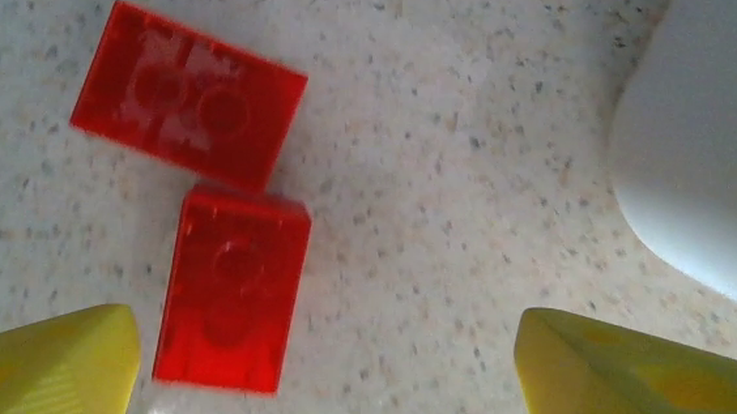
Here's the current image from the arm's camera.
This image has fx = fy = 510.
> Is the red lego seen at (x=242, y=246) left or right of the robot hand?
Left
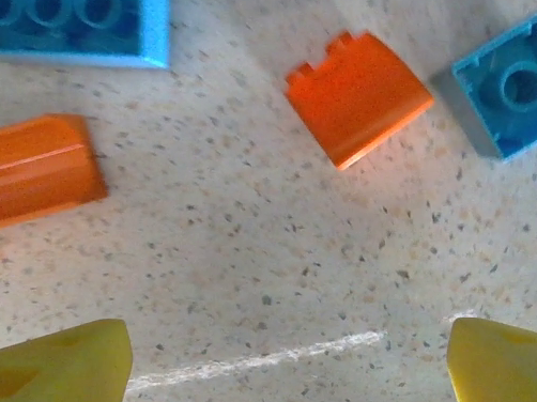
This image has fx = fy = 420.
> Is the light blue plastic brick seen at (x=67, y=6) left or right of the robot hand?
Left
